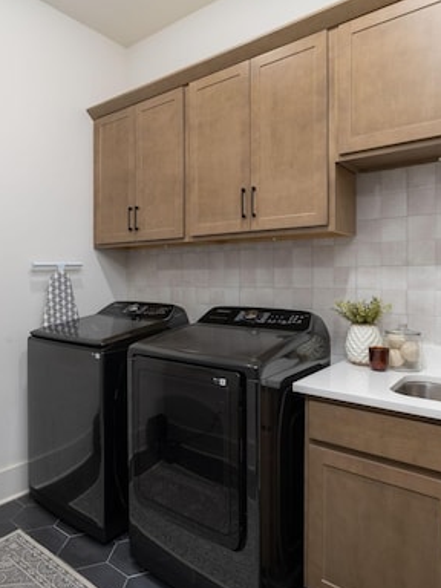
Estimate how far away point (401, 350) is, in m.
1.815
